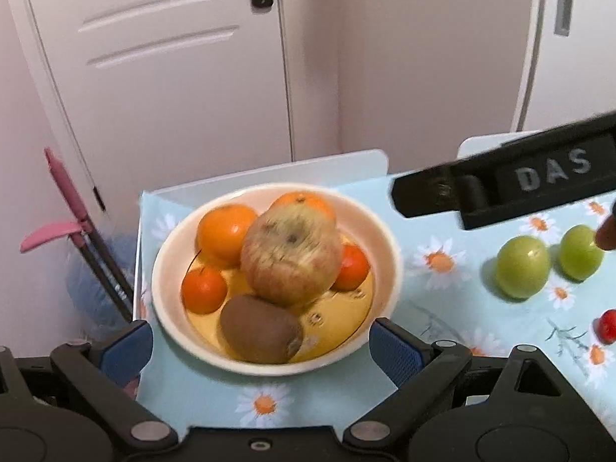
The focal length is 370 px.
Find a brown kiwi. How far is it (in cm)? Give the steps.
Position in the image: (261, 328)
Endpoints: (219, 317), (298, 350)
Size in the image = √((298 − 219)² + (350 − 317)²) = 86 px
Real size ≈ 6.0 cm
Distance = focal length × real size ÷ size in the image = 370 × 6.0 ÷ 86 = 25.8 cm
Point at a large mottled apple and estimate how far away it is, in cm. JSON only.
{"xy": [291, 258], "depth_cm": 23.4}
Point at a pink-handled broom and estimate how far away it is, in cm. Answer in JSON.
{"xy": [67, 188], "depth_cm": 44.1}
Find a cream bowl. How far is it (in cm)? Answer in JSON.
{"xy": [385, 238], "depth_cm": 29.9}
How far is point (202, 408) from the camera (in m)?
0.243
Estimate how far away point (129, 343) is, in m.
0.120
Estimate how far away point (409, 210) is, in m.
0.160
